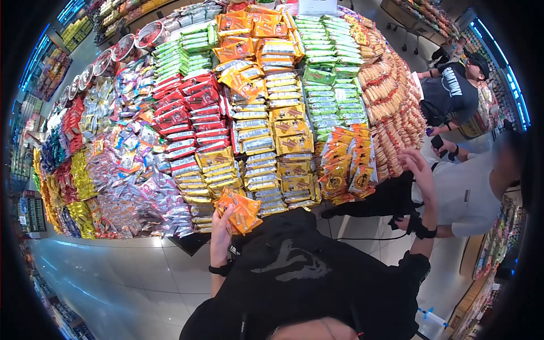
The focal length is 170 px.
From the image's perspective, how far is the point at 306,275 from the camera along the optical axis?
0.890ft

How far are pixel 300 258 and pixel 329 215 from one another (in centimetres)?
135.1

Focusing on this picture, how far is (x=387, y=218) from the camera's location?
5.204 ft

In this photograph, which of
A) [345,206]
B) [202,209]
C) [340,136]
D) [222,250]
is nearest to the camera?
[222,250]

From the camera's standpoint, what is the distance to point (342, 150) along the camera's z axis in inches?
24.83

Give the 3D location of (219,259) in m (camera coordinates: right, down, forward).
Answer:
(-0.148, 0.263, 0.442)

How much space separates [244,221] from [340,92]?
653mm

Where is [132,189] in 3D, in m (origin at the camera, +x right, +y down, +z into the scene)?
(-0.635, 0.091, 0.609)

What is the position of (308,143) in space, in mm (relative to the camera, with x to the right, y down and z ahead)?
(146, -99, 646)

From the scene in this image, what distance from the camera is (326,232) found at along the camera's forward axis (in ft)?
5.26

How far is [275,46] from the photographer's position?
50.2 cm

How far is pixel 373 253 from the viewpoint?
1.57 metres

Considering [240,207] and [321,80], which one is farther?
[321,80]

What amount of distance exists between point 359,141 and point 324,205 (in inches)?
41.33

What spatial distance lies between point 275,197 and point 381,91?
0.76 m

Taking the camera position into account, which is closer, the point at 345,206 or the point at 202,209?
the point at 202,209

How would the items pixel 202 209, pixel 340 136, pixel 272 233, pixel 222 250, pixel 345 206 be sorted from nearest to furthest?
pixel 222 250, pixel 272 233, pixel 340 136, pixel 202 209, pixel 345 206

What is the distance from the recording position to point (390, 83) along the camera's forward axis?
0.71 meters

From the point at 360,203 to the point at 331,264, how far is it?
4.114 ft

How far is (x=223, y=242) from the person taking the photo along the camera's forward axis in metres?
0.46

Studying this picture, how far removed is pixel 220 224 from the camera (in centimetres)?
45.8

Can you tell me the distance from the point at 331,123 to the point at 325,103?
0.09m
